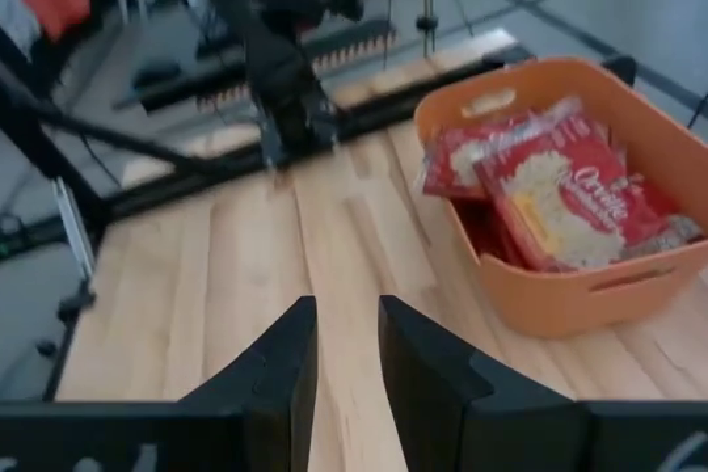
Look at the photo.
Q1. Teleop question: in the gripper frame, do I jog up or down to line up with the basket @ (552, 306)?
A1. In the gripper frame, the vertical direction toward the basket @ (552, 306) is down.

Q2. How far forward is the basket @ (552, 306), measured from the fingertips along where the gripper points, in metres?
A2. Projected onto the approach axis, the distance from the fingertips to the basket @ (552, 306) comes to 0.186 metres.

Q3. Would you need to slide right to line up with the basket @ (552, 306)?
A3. Yep.

